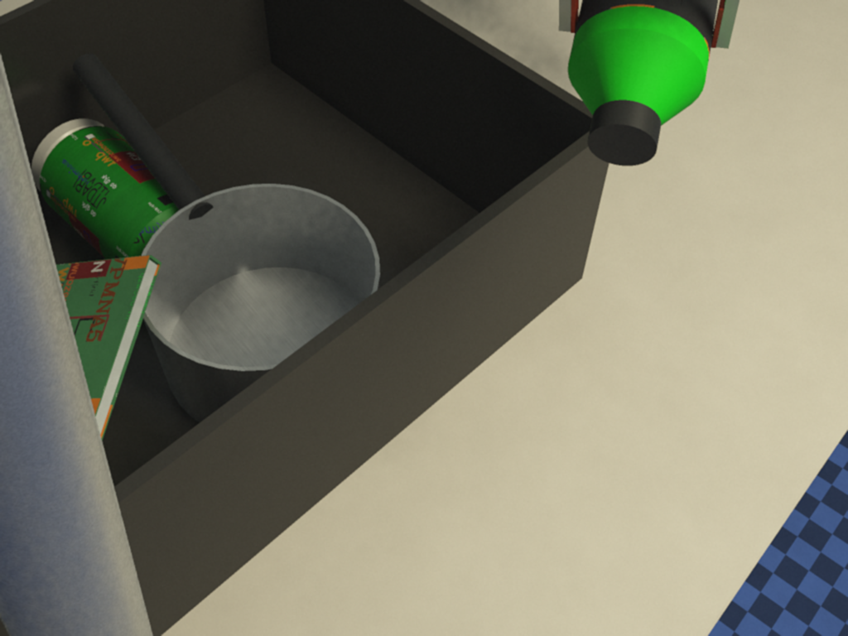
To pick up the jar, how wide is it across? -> Maybe 7.7 centimeters.
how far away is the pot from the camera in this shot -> Estimated at 80.0 centimeters.
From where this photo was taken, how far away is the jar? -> 76.1 centimeters.
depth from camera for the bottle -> Somewhere near 42.0 centimeters.
